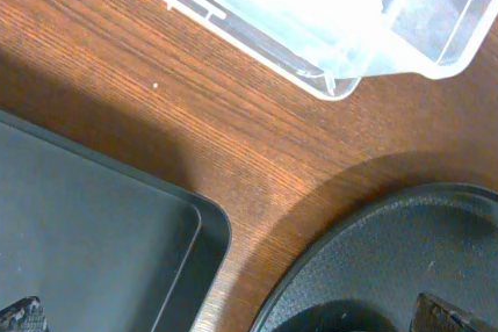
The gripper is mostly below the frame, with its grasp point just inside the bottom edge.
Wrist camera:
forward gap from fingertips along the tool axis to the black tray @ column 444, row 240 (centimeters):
21
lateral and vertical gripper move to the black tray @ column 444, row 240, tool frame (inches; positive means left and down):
[-7, 5]
